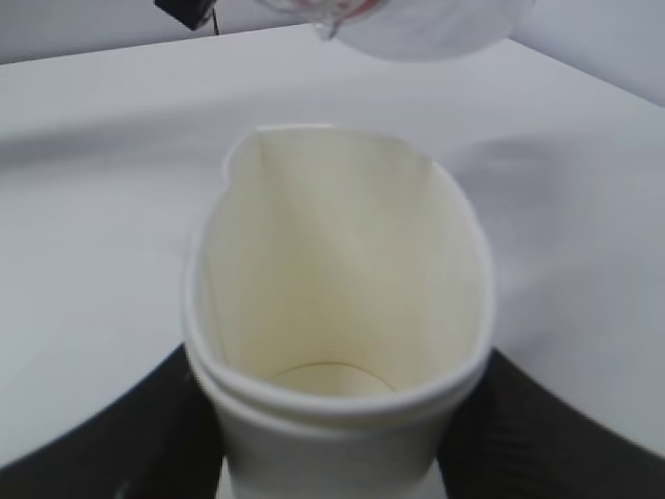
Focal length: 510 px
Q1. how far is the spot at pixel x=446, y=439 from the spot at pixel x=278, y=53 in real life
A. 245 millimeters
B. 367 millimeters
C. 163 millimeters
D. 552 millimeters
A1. D. 552 millimeters

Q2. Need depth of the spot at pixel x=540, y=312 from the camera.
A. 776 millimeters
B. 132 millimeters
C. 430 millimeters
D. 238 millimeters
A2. D. 238 millimeters

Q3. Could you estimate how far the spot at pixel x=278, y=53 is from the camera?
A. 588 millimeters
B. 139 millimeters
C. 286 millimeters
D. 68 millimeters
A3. A. 588 millimeters

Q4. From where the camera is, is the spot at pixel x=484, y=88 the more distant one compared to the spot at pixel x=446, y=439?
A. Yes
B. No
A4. A. Yes

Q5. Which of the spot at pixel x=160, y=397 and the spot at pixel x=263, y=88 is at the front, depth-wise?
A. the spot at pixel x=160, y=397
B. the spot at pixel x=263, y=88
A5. A. the spot at pixel x=160, y=397

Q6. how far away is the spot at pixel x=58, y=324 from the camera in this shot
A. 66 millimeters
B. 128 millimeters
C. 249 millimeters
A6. C. 249 millimeters

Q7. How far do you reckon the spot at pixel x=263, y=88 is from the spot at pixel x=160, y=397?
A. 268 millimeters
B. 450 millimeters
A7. B. 450 millimeters

